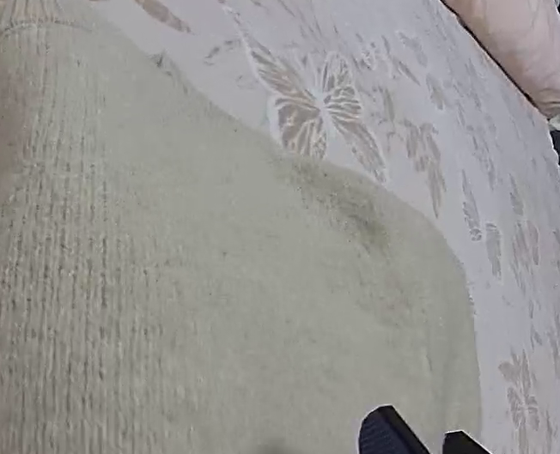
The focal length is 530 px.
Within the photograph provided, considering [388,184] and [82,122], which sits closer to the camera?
[82,122]

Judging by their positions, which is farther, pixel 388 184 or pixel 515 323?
pixel 515 323

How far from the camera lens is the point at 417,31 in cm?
68.8

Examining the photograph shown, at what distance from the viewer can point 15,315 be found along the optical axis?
0.121 meters

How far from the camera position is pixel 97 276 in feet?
0.459

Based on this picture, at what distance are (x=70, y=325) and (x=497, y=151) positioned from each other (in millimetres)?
784

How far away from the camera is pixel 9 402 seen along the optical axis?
111mm

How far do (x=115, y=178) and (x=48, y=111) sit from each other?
31mm

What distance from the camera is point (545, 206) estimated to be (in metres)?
0.995

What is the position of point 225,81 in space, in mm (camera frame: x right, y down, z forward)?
(-28, -82, 291)

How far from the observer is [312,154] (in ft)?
1.077

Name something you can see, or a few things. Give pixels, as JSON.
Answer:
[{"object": "sweater", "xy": [145, 346]}]

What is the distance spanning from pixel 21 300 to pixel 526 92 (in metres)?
1.487

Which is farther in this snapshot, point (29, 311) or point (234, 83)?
point (234, 83)

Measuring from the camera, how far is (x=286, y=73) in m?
0.349

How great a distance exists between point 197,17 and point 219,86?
0.051m

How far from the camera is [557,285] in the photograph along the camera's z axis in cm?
85.1

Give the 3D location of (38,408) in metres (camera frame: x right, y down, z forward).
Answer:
(-0.058, 0.045, 0.114)
